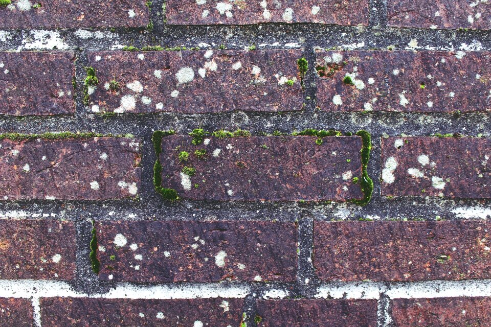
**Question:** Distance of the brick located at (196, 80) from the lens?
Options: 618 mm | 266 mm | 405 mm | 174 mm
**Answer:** 405 mm

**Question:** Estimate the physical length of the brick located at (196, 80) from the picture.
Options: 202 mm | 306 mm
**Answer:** 202 mm

